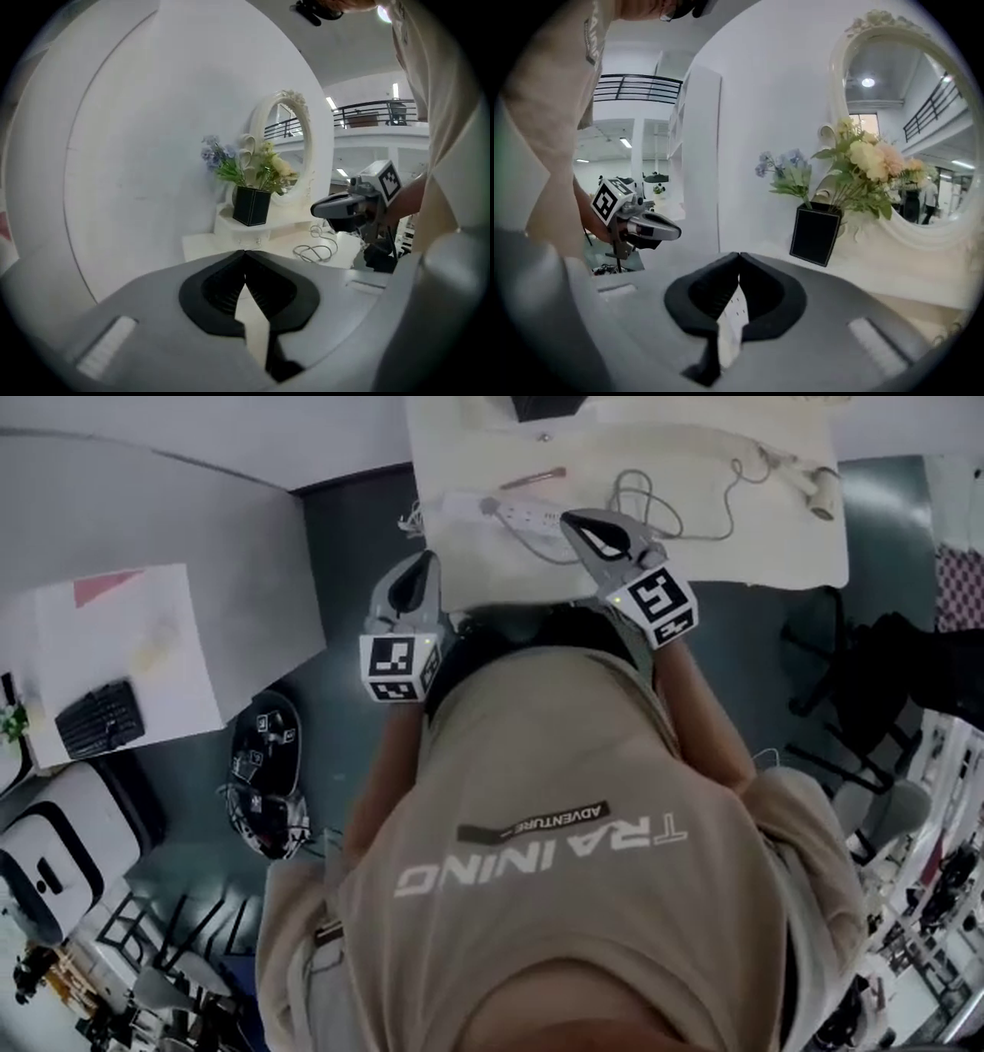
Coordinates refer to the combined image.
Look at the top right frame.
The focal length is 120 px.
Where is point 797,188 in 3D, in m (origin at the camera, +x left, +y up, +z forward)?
(-0.145, 0.018, 0.272)

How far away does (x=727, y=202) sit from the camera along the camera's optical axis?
76.6 centimetres

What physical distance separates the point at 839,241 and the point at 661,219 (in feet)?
1.510

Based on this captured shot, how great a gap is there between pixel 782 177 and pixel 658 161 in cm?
370.5

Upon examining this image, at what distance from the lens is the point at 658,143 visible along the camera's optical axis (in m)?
2.795

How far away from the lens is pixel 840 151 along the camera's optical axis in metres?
0.188

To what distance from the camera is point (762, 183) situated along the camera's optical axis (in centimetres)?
51.6

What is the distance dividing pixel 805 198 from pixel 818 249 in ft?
0.403

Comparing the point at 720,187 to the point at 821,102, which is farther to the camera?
the point at 720,187

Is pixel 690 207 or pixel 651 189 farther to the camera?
pixel 651 189

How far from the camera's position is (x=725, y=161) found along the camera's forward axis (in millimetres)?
744

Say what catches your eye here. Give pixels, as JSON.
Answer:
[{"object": "oval mirror", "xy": [907, 123]}, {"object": "strip", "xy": [732, 309]}]

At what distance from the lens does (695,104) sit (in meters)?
0.670

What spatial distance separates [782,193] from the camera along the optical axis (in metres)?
0.318

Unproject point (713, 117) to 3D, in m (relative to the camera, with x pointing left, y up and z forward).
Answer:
(0.201, 0.589, 0.770)

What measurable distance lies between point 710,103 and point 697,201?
76.2cm

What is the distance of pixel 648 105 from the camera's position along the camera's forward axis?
1.862 metres

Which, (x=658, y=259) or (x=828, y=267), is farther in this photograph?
(x=658, y=259)
